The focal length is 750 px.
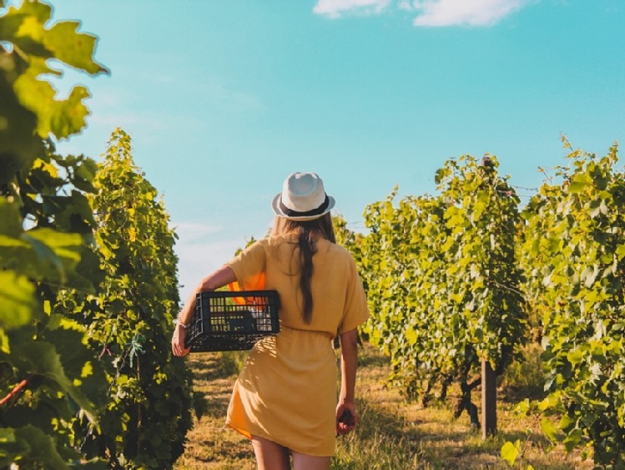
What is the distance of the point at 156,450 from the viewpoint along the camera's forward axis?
17.1ft

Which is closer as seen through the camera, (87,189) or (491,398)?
(87,189)

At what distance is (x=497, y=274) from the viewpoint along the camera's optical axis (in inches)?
292

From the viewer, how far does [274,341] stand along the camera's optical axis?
10.2 feet

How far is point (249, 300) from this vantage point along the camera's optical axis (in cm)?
301

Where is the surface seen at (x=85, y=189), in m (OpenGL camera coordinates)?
(-0.53, 0.11, -1.77)

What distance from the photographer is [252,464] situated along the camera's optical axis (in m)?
6.36

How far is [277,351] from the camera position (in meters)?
3.08

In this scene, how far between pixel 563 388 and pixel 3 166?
175 inches

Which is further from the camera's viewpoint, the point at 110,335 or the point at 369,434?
the point at 369,434

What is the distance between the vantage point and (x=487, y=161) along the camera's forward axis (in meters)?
7.74

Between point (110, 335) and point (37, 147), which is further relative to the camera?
point (110, 335)

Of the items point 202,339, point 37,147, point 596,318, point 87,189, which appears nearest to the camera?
point 37,147

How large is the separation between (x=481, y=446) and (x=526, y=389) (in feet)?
10.1

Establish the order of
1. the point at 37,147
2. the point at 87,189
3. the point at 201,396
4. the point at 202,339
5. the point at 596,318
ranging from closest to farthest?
the point at 37,147, the point at 87,189, the point at 202,339, the point at 596,318, the point at 201,396

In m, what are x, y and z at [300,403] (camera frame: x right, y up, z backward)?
(-0.05, -0.68, -3.06)

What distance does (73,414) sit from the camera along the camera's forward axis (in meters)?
1.58

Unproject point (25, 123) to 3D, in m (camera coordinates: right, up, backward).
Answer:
(-0.31, 0.12, -0.81)

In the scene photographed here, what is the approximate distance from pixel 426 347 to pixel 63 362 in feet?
25.4

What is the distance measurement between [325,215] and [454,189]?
15.4 ft

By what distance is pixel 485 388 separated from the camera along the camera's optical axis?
7.62 m

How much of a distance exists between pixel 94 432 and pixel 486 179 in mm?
4573

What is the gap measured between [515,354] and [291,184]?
539 centimetres
